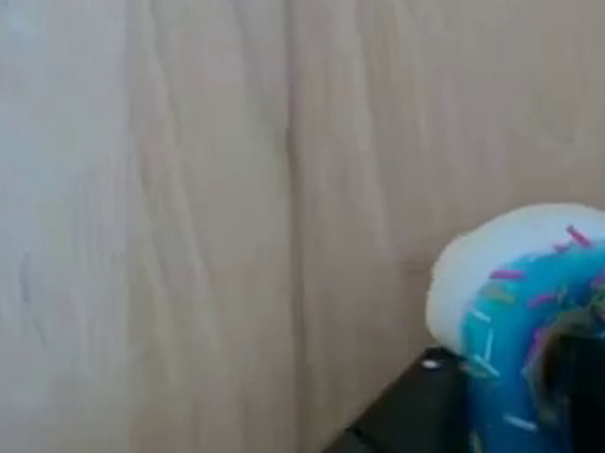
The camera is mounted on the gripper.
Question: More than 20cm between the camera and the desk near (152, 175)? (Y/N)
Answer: N

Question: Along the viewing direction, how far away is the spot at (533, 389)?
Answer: 8.7cm

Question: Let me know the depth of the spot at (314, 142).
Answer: 10.8cm

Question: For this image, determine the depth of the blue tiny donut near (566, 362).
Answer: 9.3cm

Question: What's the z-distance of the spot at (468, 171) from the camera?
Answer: 10.7cm

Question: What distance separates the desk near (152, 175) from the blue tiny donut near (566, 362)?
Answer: 6.7cm

